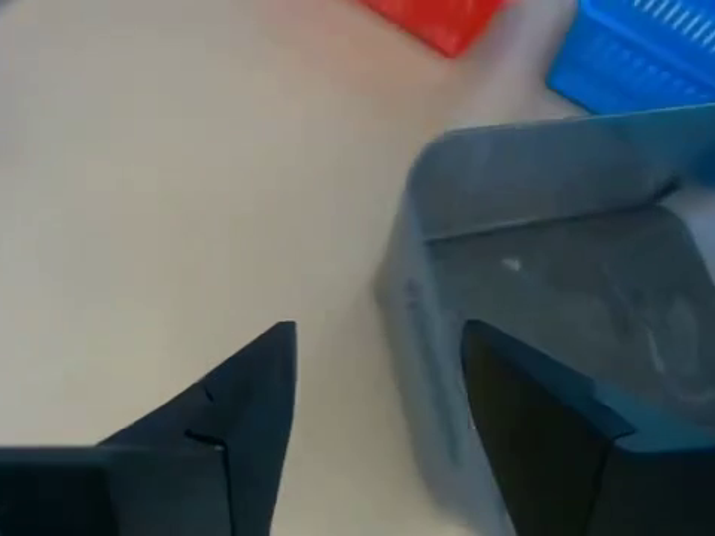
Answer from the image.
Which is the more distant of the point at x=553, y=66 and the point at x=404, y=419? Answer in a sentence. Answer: Of the pair the point at x=553, y=66 and the point at x=404, y=419, the one farther out is the point at x=553, y=66.
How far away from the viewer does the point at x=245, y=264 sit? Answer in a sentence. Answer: Relative to the camera, the point at x=245, y=264 sits at a depth of 20.6 cm.
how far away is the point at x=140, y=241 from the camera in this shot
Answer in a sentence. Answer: From the look of it, the point at x=140, y=241 is 20.1 cm from the camera.
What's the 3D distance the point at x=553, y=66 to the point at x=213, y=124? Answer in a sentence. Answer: distance from the point at x=553, y=66 to the point at x=213, y=124 is roughly 17.7 cm
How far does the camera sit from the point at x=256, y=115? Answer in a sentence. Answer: The camera is separated from the point at x=256, y=115 by 23.0 cm.
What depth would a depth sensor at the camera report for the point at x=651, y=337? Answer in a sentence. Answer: The point at x=651, y=337 is at a depth of 23.1 cm.
